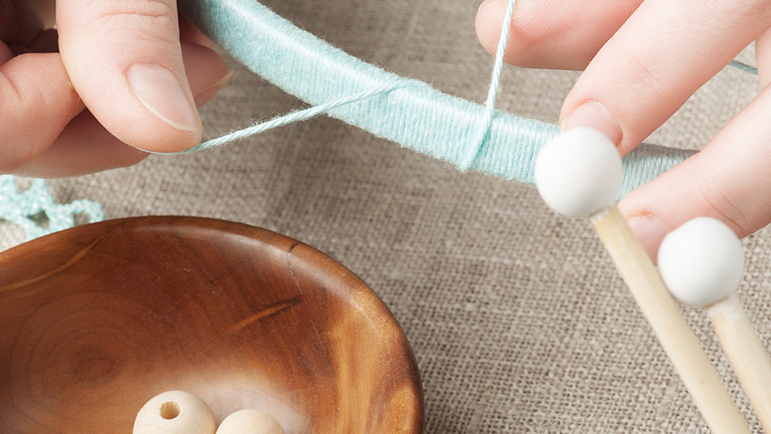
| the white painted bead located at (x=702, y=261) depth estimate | 21.6 cm. |
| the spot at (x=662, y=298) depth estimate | 22.2 cm. |
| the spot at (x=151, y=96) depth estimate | 32.1 cm. |
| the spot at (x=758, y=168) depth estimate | 28.4 cm. |
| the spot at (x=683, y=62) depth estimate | 29.2 cm. |
